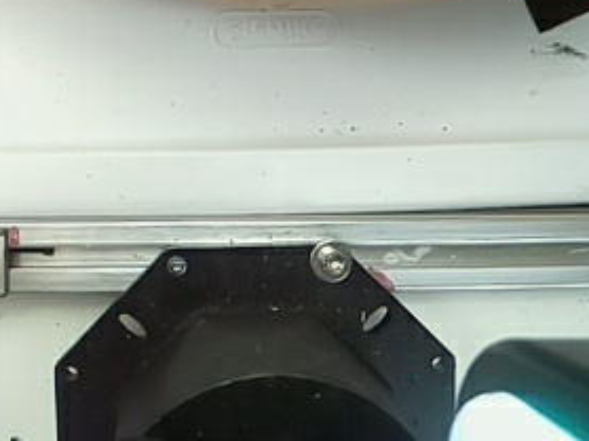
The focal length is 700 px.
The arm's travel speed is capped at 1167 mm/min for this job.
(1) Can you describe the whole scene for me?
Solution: A black plate with angled corners and several holes sits in front of a silvery metal rail that runs across the view. Behind it is a white surface with some dark specks and a faint embossed oval marking. At the lower right there is a dark rounded object with a bright, bluish-white glow.
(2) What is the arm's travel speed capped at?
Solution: The arm's travel speed is capped at 1167 mm/min.
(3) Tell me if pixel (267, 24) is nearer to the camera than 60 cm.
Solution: Yes
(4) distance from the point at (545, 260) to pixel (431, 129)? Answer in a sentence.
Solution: They're about 7.0 cm apart.
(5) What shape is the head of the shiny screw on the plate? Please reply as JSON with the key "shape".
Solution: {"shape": "round"}
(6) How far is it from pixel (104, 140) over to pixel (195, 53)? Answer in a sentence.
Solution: My estimate is 5.0 cm.
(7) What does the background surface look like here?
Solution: A white, slightly scuffed surface
